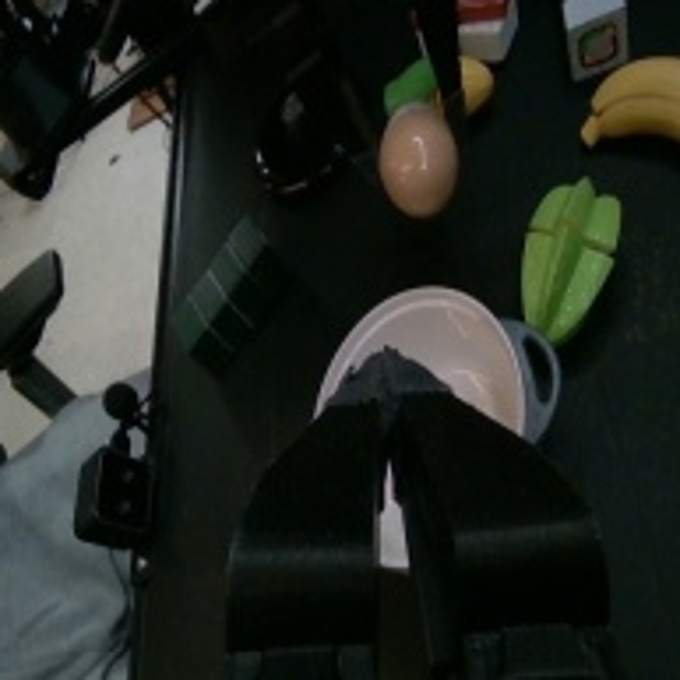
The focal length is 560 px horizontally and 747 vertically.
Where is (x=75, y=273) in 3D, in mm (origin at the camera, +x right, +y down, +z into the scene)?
(-941, -180, 1988)

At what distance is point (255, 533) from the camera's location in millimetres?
76

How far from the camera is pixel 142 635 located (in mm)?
382

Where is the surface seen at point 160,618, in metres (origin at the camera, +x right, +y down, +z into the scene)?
(-0.120, 0.140, 0.379)

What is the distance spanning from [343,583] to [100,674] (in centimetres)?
55.5

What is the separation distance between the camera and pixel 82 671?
21.04 inches

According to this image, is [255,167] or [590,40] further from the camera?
[255,167]

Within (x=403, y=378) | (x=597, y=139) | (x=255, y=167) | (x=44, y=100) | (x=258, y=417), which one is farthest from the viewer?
(x=44, y=100)

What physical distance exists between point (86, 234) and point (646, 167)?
207.3 centimetres

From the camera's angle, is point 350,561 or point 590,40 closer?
point 350,561

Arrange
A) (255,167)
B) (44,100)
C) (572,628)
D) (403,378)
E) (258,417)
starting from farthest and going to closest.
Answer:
(44,100), (255,167), (258,417), (403,378), (572,628)

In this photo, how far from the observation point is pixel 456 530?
0.078 m

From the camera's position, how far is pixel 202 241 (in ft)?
1.666

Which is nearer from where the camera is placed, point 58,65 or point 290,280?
point 290,280

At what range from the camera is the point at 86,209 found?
2.119m

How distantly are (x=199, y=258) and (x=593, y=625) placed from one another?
0.464 metres

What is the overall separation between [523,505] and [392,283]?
30.4 cm

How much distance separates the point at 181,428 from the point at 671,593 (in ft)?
1.088

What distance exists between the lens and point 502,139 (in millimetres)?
378

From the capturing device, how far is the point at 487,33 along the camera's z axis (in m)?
0.385

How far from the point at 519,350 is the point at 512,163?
13.9 cm

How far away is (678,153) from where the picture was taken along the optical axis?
31.3 cm

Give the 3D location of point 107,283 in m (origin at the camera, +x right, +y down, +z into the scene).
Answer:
(-0.777, -0.142, 1.866)
